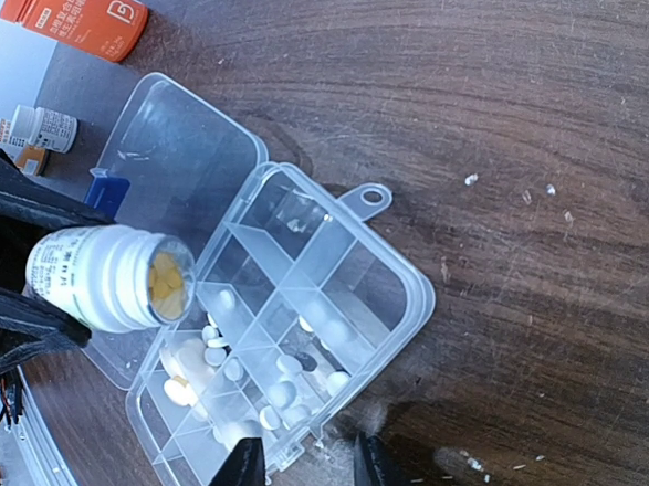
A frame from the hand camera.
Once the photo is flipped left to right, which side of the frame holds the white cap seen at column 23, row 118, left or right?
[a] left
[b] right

b

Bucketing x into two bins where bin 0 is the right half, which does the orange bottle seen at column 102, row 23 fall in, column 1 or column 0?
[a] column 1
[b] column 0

a

